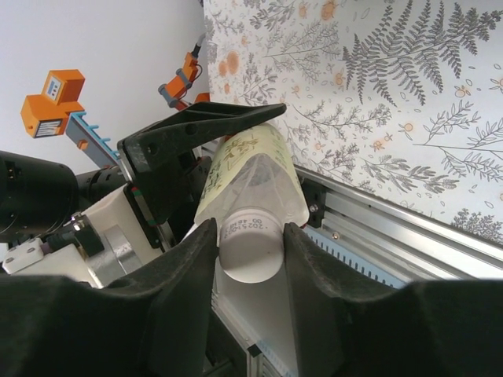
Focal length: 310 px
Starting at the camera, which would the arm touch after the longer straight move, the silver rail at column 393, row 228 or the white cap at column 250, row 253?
The silver rail.

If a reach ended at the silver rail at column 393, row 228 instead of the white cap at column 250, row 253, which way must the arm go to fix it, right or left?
Left.

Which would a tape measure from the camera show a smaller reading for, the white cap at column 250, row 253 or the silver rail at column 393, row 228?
The white cap.

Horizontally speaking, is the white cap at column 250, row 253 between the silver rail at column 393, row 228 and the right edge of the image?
No.

